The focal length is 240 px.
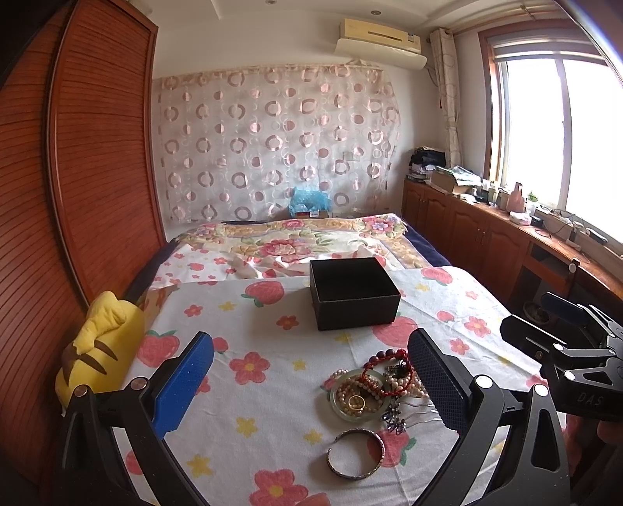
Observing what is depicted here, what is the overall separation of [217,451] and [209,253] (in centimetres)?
107.6

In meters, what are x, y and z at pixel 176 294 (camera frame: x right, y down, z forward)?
(-0.275, 0.061, 0.434)

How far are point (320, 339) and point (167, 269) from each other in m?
0.840

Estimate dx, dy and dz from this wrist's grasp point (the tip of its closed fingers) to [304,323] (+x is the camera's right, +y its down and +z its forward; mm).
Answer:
(-10, 58, 245)

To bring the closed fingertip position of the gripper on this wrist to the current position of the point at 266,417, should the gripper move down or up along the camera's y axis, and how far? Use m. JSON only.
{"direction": "down", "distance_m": 0.139}

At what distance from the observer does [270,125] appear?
71.71 inches

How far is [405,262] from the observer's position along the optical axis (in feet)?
3.693

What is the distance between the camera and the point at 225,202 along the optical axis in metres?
2.080

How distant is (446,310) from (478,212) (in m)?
1.357

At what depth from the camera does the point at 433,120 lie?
6.309 feet

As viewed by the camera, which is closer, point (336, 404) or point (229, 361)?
point (336, 404)

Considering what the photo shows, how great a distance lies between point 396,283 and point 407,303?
0.218 feet

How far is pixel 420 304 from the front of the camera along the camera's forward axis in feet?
1.342

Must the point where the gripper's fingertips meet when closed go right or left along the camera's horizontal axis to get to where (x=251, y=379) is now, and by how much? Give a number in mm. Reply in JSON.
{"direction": "left", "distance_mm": 76}

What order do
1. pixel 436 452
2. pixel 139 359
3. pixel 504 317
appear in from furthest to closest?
pixel 504 317 → pixel 139 359 → pixel 436 452

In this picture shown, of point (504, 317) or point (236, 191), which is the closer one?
point (504, 317)

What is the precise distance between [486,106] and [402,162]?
3.487 ft

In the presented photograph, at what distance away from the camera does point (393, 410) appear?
22.1cm

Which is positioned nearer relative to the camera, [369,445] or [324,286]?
[369,445]

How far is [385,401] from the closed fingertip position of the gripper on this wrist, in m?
0.177

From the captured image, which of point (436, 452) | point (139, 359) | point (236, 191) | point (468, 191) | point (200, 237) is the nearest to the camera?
point (436, 452)

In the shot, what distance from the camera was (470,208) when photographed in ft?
4.553

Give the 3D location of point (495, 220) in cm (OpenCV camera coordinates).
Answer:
(116.4, -28.3, 116.8)

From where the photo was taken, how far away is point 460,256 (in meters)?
1.544

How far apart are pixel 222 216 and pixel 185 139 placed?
0.844 meters

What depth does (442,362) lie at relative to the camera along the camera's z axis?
0.077 m

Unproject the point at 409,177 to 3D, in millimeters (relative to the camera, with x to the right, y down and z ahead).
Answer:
(1003, -893, 2183)
